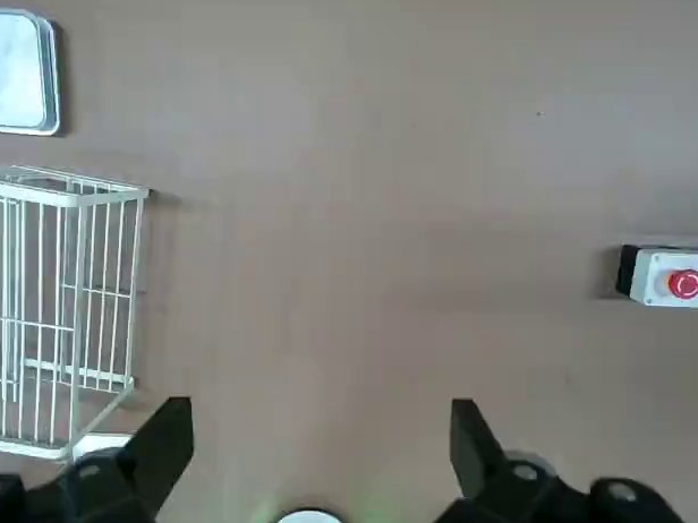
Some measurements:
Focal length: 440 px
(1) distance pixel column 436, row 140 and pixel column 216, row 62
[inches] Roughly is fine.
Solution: 12
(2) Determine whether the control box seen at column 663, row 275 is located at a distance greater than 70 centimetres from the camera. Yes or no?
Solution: no
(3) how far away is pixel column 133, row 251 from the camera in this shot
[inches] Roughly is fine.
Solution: 25
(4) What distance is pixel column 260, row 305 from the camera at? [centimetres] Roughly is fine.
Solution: 65
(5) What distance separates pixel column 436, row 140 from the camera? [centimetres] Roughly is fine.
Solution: 60
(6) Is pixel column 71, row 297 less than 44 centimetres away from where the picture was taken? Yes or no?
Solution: no
